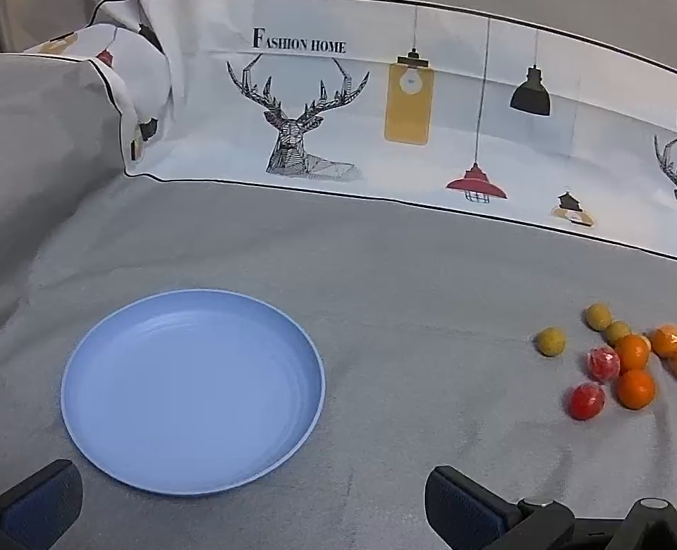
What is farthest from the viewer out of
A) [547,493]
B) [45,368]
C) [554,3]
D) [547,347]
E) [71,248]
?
[554,3]

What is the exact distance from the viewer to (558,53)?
2.087ft

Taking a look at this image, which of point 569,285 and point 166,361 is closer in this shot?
point 166,361

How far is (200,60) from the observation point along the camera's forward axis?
684mm

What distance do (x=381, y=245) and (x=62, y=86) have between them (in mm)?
394

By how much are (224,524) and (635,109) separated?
2.387 ft

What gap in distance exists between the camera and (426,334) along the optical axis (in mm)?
472

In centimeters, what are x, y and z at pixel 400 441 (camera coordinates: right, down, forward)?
(4.8, 12.2, 37.9)

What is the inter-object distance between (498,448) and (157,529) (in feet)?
0.845

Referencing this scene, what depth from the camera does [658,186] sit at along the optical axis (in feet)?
2.235

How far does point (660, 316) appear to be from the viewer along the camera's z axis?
52.7cm

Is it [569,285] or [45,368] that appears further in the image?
[569,285]

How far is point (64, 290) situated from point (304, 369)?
254mm

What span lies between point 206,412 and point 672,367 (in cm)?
46.0

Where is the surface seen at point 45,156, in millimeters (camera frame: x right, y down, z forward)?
(-281, -126, 455)

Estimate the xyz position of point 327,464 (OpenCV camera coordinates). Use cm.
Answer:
(-0.6, 13.3, 35.8)

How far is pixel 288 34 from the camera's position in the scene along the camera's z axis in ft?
2.216

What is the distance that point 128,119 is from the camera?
24.15 inches

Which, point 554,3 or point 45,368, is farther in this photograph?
point 554,3

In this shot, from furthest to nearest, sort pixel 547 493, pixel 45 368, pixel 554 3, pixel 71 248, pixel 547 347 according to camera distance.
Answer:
pixel 554 3 > pixel 71 248 > pixel 547 347 > pixel 45 368 > pixel 547 493

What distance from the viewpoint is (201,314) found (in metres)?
0.446

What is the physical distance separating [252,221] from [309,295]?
139 mm

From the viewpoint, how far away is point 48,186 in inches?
18.02
